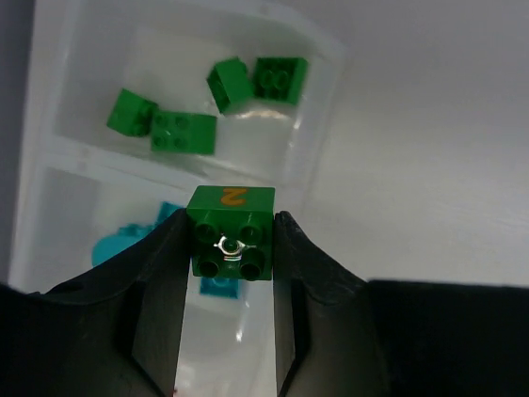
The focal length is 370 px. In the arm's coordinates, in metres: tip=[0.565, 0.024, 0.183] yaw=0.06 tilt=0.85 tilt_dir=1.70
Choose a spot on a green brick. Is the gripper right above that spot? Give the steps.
Green brick: at (233, 214)
Where the gripper would land: (228, 219)
Gap right in the picture ≈ 0.004 m
Gap up in the picture ≈ 0.005 m
Picture right, in the arm's axes = (cos(yaw), sin(yaw)) = (cos(0.06), sin(0.06)) = (0.998, 0.060)
Picture up, in the arm's axes = (-sin(yaw), cos(yaw)) = (-0.060, 0.998)
Move = gap right × picture right + gap up × picture up = 0.004 × (0.998, 0.060) + 0.005 × (-0.060, 0.998) = (0.004, 0.005) m
Goal = tip + move = (0.565, 0.024) + (0.004, 0.005) = (0.569, 0.029) m
Length of the move = √(0.004² + 0.005²) = 0.006 m
Lined up (within 0.02 m)? 0.006 < 0.02, so yes
